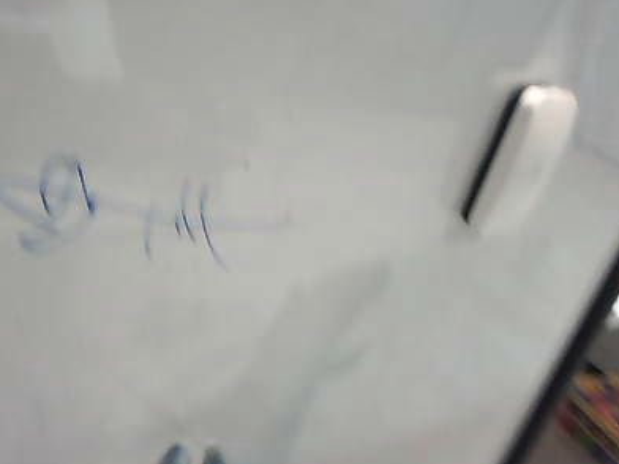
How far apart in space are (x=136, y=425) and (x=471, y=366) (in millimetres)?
392

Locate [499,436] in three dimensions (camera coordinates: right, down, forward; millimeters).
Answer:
(230, 248, 910)

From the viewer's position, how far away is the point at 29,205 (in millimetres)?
357

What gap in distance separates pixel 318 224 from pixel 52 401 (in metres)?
0.205

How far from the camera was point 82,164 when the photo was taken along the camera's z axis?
0.365 meters

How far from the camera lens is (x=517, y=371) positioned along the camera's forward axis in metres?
0.842

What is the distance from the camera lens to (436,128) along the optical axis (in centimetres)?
53.0

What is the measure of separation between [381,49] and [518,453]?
2.334 feet

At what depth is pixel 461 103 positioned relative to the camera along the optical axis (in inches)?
20.93

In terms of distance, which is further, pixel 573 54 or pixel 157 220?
pixel 573 54

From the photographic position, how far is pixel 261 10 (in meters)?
0.385

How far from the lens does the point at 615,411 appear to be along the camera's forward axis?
6.019ft

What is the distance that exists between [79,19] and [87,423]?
261 millimetres

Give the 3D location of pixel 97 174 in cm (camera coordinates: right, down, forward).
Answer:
(-11.3, -3.0, 37.3)

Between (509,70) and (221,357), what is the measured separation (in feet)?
0.992

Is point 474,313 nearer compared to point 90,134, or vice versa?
point 90,134

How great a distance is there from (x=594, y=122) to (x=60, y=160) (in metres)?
0.493

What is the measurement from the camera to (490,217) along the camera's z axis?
60.6 centimetres

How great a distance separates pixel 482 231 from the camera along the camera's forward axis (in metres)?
0.613

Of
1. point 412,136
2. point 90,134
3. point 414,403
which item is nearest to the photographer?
point 90,134

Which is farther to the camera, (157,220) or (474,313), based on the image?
(474,313)

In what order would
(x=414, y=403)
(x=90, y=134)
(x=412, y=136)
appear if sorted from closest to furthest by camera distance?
(x=90, y=134) → (x=412, y=136) → (x=414, y=403)

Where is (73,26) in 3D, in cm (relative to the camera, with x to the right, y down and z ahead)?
(-11.1, -9.7, 32.6)
